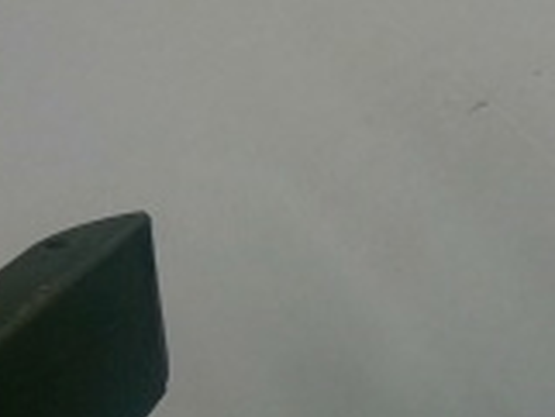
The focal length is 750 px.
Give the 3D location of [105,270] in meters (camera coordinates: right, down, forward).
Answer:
(-0.017, 0.006, 0.085)

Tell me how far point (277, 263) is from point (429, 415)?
4.9cm

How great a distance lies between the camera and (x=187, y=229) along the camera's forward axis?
185 millimetres

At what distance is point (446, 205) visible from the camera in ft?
0.569

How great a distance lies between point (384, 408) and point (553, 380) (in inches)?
1.40

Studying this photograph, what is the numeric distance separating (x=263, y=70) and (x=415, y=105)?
0.136 ft

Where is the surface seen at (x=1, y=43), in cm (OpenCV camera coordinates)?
(-7.2, -4.5, 22.4)

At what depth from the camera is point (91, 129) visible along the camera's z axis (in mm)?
204

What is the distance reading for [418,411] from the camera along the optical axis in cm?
15.3

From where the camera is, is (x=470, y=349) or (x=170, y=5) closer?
(x=470, y=349)

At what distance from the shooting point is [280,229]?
0.179 m

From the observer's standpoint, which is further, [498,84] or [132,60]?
[132,60]

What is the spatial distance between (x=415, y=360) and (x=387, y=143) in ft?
0.182

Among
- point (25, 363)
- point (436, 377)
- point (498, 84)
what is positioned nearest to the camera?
point (25, 363)

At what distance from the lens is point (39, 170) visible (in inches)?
7.90

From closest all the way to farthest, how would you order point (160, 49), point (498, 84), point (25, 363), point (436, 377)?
1. point (25, 363)
2. point (436, 377)
3. point (498, 84)
4. point (160, 49)

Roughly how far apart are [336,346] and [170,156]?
0.065m

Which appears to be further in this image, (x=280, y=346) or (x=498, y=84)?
(x=498, y=84)

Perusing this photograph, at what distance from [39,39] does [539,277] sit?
14.9cm

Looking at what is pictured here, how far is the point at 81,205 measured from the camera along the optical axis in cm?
19.4

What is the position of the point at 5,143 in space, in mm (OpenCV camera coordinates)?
(-65, -17, 207)

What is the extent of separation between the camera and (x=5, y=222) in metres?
0.196

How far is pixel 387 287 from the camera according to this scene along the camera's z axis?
0.167 m
